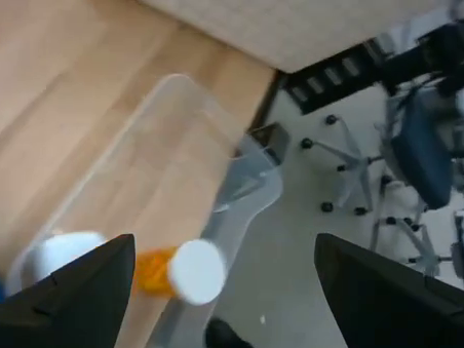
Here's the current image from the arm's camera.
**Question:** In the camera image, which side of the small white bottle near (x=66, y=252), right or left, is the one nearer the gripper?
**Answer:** Right

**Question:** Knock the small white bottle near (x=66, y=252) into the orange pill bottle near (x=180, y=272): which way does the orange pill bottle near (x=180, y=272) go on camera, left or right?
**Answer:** Right

